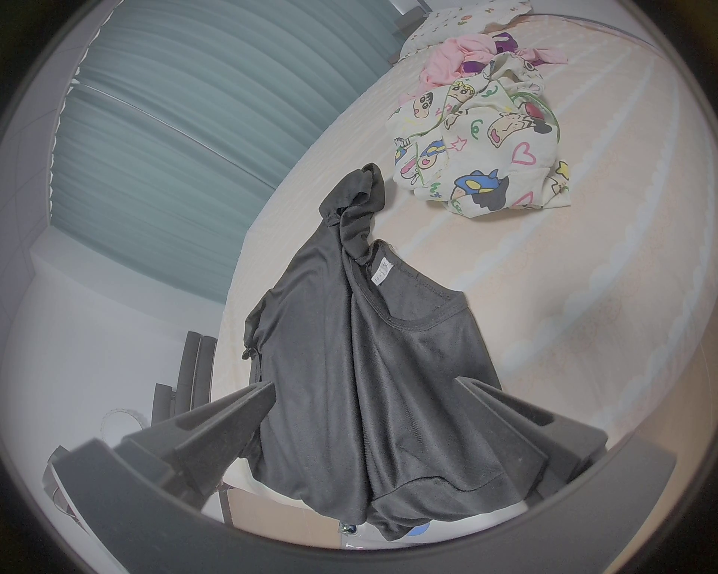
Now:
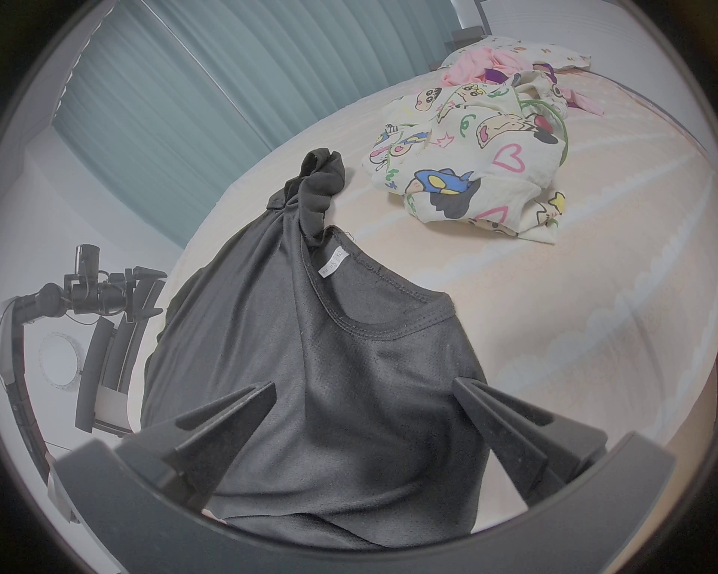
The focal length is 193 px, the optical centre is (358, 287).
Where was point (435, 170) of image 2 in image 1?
[467, 174]
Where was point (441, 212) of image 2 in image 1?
[485, 208]
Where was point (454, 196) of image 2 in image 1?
[491, 192]
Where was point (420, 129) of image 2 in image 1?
[432, 137]
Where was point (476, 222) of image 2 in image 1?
[511, 207]
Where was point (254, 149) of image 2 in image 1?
[257, 192]
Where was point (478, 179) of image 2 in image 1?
[506, 177]
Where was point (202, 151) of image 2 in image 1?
[209, 208]
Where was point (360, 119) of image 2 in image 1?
[355, 135]
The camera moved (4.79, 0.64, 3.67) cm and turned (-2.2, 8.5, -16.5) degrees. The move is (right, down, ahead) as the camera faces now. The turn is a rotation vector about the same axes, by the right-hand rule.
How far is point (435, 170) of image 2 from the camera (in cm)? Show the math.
Match in image 1: (467, 174)
Lens distortion: too large to triangulate
Estimated depth ~ 12.3 cm
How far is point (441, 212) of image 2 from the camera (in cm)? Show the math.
Match in image 1: (485, 208)
Lens distortion: too large to triangulate
Estimated depth ~ 11.7 cm
